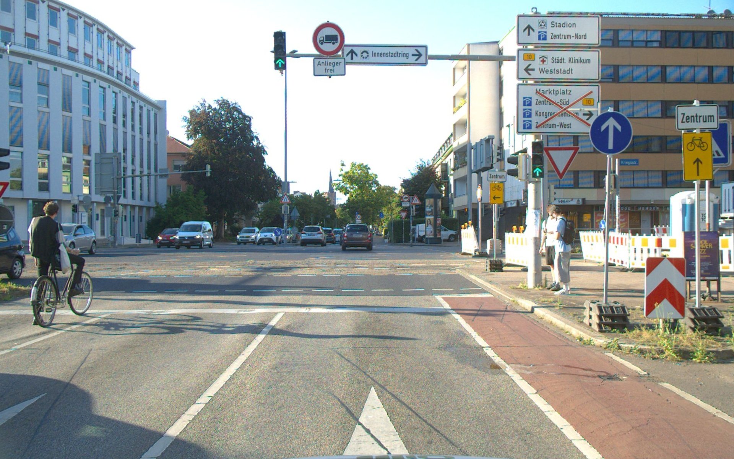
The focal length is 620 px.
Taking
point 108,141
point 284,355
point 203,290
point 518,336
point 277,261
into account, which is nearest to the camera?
point 284,355

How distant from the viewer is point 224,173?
77526mm

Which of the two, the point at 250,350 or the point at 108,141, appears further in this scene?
the point at 108,141

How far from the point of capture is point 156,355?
7246 mm

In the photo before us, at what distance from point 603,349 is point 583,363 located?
88cm

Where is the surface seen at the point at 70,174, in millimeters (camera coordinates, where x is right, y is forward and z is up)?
(-28730, 58514, 4637)

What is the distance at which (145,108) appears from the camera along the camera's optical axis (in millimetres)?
72821

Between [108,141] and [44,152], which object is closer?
[44,152]

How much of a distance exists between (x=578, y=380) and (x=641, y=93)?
51682mm

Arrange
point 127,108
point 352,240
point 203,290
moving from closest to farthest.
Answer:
1. point 203,290
2. point 352,240
3. point 127,108

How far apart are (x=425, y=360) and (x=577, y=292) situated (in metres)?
7.23

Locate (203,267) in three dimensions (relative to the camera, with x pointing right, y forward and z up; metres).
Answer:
(-5.84, 21.30, -1.37)

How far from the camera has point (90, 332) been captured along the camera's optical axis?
28.6ft

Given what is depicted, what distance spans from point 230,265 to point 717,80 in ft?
157

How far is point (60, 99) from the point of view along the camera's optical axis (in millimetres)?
56460

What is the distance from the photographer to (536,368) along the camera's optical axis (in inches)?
261

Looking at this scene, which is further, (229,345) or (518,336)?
(518,336)

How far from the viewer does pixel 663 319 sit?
9511mm

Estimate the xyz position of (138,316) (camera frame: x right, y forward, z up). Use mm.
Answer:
(-3899, 10268, -1443)

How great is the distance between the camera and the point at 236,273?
61.0ft

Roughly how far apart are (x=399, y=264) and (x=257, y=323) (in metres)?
12.9

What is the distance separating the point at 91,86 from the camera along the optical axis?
60.1 m

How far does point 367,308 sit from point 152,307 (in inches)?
156
